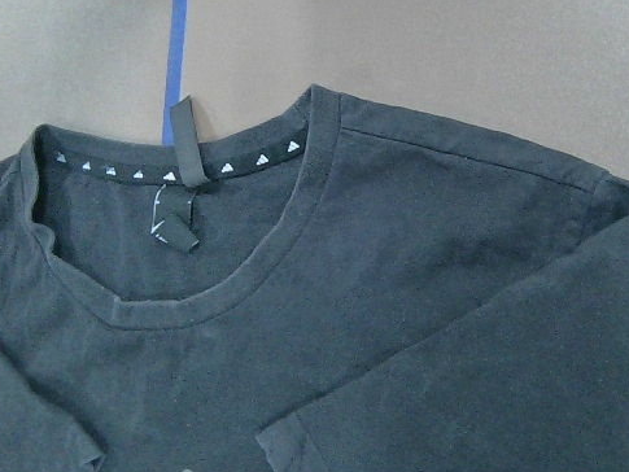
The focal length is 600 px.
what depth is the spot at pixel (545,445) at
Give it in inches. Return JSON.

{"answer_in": 9.9}

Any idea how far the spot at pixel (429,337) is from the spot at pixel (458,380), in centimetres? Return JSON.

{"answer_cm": 2.3}

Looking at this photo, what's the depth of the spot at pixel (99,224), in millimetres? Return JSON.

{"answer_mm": 362}

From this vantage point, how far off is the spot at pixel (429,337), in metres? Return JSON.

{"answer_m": 0.279}

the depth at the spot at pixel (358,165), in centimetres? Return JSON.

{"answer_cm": 29.9}

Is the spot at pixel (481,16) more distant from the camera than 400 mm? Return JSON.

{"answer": false}

